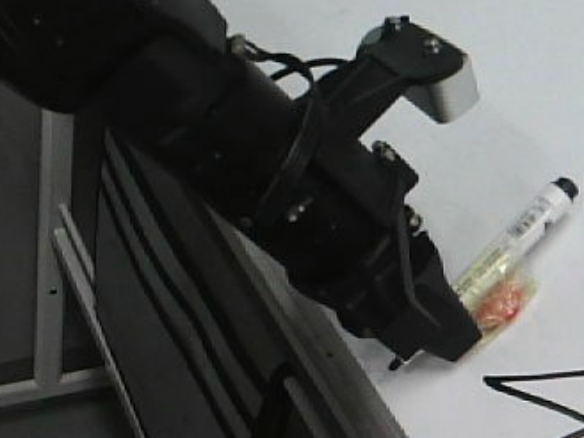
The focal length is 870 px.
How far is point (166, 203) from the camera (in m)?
0.738
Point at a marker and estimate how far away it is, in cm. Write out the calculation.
Pixel: (490, 269)
Opposite edges: (462, 299), (571, 182)
Span in pixels = √((571 − 462)² + (299 − 182)²) = 160 px
Physical span ≈ 7.9 cm
Depth = focal length × physical span / span in pixels = 870 × 7.9 / 160 = 43.0 cm
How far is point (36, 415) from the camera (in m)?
1.356
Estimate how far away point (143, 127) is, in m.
0.313
